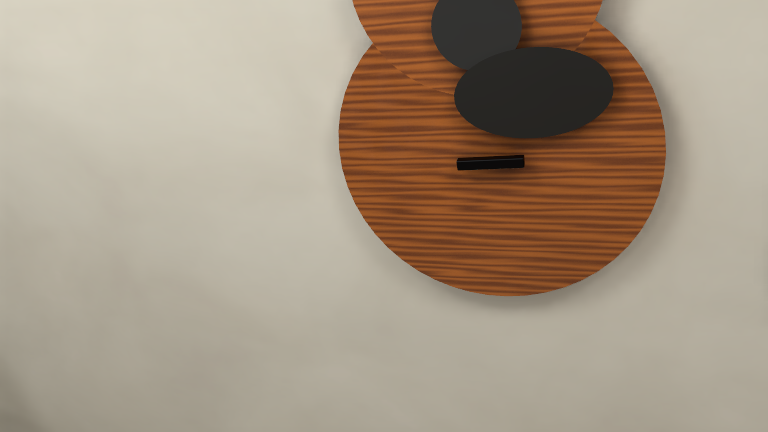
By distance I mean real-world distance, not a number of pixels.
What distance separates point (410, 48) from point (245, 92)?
0.911ft

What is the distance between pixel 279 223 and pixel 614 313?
21.71 inches

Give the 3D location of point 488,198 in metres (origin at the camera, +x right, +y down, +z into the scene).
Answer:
(0.148, -0.025, 0.966)

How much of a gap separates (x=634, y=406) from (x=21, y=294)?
1198 millimetres

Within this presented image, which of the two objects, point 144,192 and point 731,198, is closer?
point 731,198

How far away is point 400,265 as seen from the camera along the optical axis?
1112mm

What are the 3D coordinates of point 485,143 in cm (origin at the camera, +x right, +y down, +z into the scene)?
(13.7, -9.8, 92.2)

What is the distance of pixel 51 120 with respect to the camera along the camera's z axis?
1.137 m

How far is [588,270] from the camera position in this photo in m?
0.986

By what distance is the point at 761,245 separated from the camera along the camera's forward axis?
0.937 metres

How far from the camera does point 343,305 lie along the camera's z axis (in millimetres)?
1190

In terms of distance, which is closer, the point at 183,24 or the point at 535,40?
the point at 535,40

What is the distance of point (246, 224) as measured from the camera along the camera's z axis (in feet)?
3.769

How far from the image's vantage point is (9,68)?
3.616 feet

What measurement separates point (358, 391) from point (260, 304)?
25.2 cm

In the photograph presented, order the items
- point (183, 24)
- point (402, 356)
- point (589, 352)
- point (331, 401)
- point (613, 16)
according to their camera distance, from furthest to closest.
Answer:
point (331, 401)
point (402, 356)
point (589, 352)
point (183, 24)
point (613, 16)

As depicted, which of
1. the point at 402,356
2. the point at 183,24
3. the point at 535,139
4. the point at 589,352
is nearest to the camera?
the point at 535,139

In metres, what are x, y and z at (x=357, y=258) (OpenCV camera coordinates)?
(-0.044, 0.070, 1.127)

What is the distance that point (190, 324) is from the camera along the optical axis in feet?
4.316

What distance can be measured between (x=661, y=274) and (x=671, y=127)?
0.234 m

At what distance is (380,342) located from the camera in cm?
121.4

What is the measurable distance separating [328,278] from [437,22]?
1.646ft
